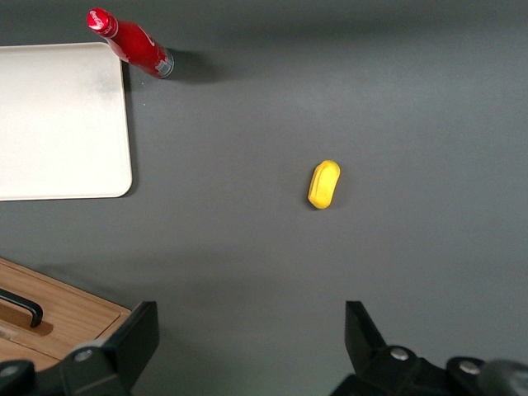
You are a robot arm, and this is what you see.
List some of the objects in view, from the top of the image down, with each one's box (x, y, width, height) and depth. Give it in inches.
- red bottle: [87, 7, 87, 71]; 16.4 in
- white tray: [0, 43, 132, 157]; 22.3 in
- wooden box: [0, 258, 130, 112]; 21.2 in

